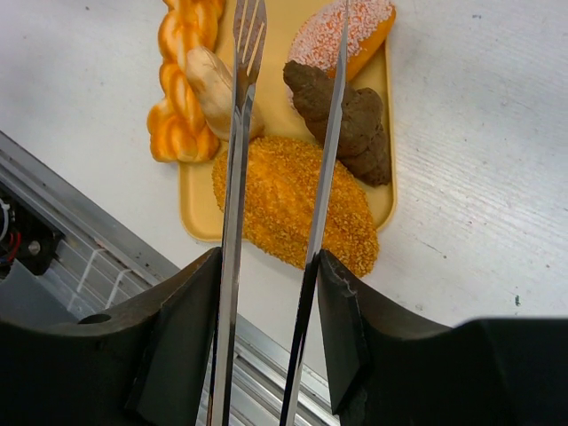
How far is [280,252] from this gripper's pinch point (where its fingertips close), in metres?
0.143

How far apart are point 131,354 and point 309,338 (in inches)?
11.46

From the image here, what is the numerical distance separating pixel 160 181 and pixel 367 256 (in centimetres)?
25.2

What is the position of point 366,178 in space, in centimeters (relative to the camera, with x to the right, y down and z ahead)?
(7.0, -3.3, 29.4)

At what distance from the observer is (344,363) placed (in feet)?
0.265

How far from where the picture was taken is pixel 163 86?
0.352m

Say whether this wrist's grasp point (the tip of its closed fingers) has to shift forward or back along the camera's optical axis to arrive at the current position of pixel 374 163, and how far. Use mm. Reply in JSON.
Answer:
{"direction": "forward", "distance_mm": 127}

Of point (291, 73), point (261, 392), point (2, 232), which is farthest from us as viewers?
point (2, 232)

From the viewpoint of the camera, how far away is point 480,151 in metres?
0.284

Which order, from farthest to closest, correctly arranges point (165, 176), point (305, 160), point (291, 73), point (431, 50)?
point (165, 176), point (431, 50), point (305, 160), point (291, 73)

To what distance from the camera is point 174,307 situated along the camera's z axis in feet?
0.279

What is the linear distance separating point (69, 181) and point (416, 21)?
442 mm

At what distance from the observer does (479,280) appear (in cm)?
28.3

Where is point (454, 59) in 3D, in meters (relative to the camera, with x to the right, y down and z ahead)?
(0.145, -0.134, 0.292)

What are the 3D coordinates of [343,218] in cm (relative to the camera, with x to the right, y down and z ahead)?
(4.5, 0.0, 26.5)

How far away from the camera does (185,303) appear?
93 mm

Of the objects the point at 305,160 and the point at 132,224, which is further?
the point at 132,224

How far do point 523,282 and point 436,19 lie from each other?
0.761 ft

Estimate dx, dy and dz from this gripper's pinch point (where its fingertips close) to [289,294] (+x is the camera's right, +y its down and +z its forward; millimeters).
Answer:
(12, 58, 191)

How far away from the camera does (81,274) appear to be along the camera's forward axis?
0.443 metres

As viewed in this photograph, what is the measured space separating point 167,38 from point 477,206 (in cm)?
33.3

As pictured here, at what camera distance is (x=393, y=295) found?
0.306 meters

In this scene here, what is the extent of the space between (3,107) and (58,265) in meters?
0.252

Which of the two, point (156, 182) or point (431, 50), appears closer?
point (431, 50)

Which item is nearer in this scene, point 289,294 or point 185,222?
point 289,294

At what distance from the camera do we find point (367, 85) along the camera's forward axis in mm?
313

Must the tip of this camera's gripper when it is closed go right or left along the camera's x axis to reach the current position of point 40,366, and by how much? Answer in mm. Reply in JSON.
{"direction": "left", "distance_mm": 24}
